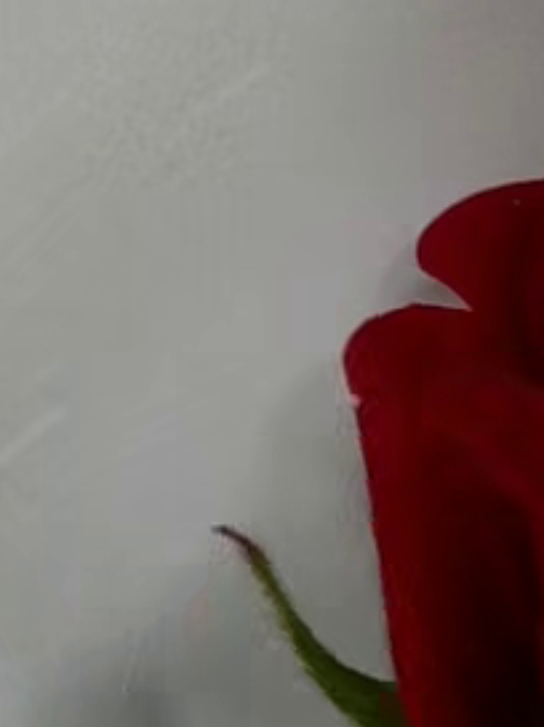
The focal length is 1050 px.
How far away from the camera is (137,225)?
82 millimetres

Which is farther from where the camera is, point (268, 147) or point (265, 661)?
point (265, 661)

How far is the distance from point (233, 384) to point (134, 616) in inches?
1.01

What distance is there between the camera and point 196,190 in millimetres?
81

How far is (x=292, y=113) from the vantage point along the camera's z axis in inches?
3.06

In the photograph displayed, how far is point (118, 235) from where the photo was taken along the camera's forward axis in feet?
0.270

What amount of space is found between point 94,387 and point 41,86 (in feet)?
0.080

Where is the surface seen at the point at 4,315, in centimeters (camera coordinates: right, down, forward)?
(-2.1, -0.4, 8.6)

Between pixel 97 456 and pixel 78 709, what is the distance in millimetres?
28

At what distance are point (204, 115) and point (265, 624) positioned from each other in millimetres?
47

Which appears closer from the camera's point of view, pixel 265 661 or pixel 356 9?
pixel 356 9

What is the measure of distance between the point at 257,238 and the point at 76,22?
0.020m

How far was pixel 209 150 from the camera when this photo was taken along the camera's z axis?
0.260 feet

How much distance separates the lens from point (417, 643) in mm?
91

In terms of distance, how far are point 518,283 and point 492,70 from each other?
17mm

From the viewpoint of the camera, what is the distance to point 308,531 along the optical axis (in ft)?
0.304

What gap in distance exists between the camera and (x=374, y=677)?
0.099 meters

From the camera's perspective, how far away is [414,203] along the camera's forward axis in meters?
0.080

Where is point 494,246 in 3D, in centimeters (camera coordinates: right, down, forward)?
(1.7, -0.9, 8.1)

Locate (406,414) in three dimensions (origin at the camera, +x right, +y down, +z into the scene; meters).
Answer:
(0.011, 0.004, 0.087)
